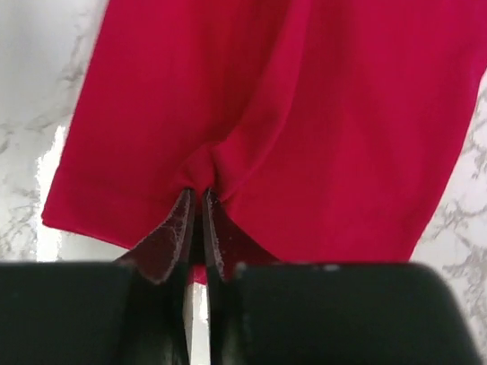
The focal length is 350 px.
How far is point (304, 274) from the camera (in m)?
0.03
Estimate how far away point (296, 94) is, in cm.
17.2
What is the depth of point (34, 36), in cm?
15.7
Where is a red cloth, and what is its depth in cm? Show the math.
Location: (296, 73)
Edges: (80, 97), (474, 97)
Size in pixels = 474 - 80 = 394 px
Physical size ≈ 19.9 cm
Depth = focal length · physical size / size in pixels = 350 · 19.9 / 394 = 17.7 cm
